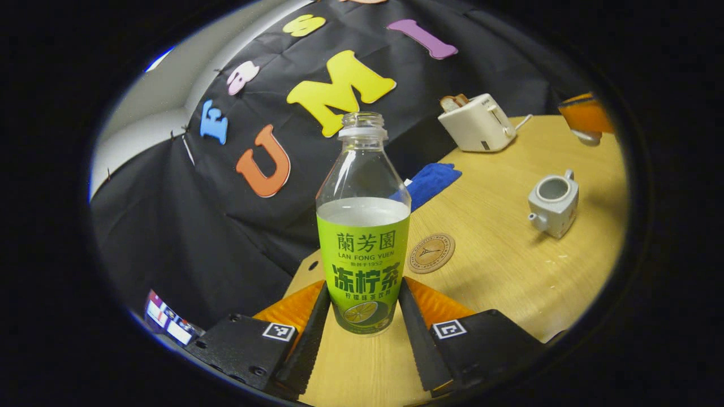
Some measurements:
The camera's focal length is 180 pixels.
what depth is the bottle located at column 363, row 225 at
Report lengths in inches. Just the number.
3.5
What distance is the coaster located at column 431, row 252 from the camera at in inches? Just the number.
11.2
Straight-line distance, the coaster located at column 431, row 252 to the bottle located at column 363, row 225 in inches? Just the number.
9.6
